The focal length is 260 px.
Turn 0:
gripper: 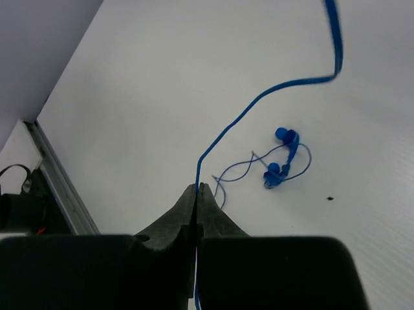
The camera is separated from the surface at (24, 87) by 57.4 centimeters.
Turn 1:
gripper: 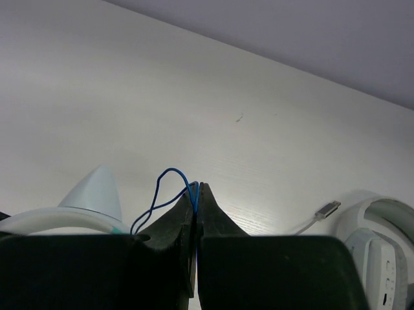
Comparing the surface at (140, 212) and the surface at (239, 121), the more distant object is the surface at (239, 121).
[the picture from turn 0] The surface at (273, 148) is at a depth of 24.4 centimeters.
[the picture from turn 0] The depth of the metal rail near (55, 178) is 44.9 centimeters.
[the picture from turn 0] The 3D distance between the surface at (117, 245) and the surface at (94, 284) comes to 0.5 centimeters.
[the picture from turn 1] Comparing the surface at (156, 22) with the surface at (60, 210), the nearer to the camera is the surface at (60, 210).
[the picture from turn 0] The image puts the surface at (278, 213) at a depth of 22.8 centimeters.
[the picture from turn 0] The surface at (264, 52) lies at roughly 27.5 centimeters from the camera.
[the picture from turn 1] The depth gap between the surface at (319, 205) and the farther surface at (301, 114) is 8.1 centimeters.
